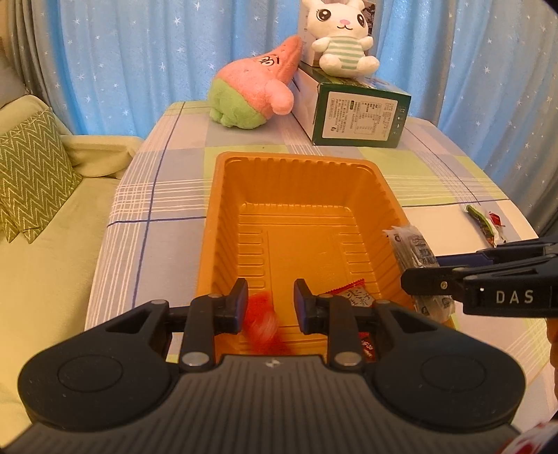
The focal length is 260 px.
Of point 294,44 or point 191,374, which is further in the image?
point 294,44

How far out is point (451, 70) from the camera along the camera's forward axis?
60.5 centimetres

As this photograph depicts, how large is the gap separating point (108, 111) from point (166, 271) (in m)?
1.014

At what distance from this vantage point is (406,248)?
179 millimetres

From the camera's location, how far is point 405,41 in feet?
2.024

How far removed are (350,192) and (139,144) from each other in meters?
0.801

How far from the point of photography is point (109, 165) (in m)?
0.872

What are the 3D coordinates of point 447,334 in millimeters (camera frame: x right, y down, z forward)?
(54, 35, 62)

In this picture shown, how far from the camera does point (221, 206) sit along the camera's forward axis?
26.1 centimetres

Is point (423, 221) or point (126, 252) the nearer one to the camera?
point (126, 252)

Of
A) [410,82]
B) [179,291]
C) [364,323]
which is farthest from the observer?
[410,82]

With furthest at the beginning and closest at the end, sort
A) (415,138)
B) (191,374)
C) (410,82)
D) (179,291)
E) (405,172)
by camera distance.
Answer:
(410,82) > (415,138) > (405,172) > (179,291) > (191,374)

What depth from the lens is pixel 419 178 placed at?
441mm

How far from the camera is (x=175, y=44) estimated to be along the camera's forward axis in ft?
2.187

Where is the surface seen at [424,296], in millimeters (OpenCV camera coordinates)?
(109, 54, 159)

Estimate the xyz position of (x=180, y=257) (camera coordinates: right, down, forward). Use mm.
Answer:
(-106, 42, 285)

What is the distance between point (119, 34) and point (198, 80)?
400 mm

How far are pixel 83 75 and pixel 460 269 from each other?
127.7 centimetres

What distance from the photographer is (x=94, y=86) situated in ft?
2.624

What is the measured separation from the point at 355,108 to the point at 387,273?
32.0 centimetres

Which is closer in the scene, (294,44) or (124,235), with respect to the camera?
(124,235)

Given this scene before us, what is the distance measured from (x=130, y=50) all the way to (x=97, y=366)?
104.4cm

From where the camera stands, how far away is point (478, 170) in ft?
1.680
